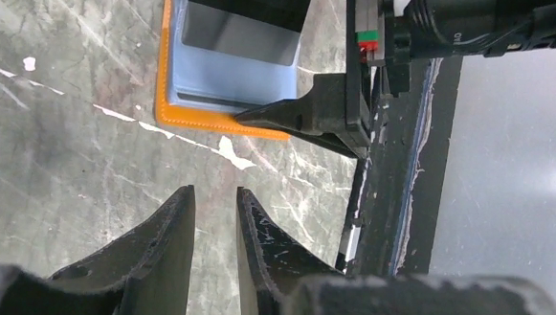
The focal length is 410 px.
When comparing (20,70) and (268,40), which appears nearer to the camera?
(20,70)

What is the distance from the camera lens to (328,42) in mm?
334

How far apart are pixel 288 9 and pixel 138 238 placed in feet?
0.719

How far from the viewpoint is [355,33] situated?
155 mm

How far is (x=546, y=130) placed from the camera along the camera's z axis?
61.8 centimetres

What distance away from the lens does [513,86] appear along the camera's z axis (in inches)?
21.50

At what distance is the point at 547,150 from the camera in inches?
24.31

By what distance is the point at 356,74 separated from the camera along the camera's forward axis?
6.03 inches

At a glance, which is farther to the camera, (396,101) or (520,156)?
(520,156)

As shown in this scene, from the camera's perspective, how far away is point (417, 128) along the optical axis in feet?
1.343

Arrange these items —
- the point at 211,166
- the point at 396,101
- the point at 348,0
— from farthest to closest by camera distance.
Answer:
the point at 396,101 > the point at 211,166 > the point at 348,0

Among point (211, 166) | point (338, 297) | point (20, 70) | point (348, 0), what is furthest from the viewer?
point (211, 166)

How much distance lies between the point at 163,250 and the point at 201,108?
169 millimetres

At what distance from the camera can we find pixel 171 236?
0.316 ft

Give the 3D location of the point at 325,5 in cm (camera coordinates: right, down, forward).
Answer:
(3.7, -12.1, 33.2)

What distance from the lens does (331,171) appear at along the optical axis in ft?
1.110

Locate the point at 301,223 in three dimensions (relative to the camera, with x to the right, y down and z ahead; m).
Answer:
(0.017, 0.050, 0.318)

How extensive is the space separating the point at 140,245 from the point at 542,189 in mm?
649

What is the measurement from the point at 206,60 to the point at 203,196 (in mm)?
85

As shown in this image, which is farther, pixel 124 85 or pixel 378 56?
pixel 124 85

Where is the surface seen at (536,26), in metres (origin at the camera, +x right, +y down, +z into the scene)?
(0.098, -0.050, 0.167)

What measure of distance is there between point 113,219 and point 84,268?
162 millimetres

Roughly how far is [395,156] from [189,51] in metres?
0.226
